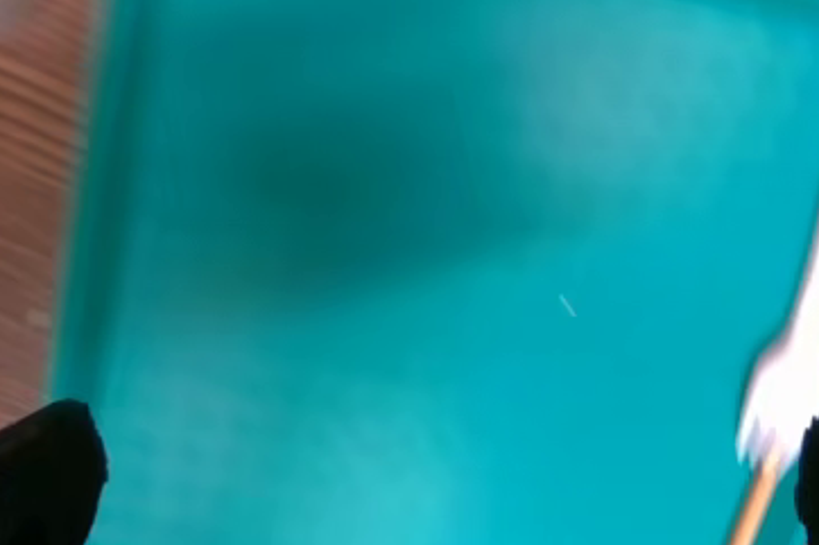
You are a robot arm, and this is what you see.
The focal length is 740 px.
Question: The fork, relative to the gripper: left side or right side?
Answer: right

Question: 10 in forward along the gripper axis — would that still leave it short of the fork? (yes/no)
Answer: no

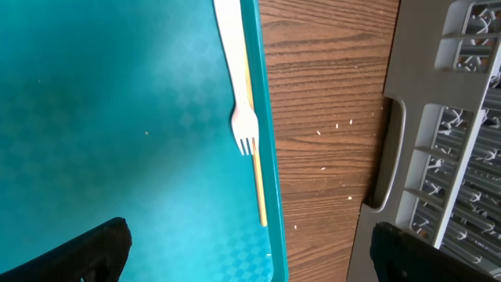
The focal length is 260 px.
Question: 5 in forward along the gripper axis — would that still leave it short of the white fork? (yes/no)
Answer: yes

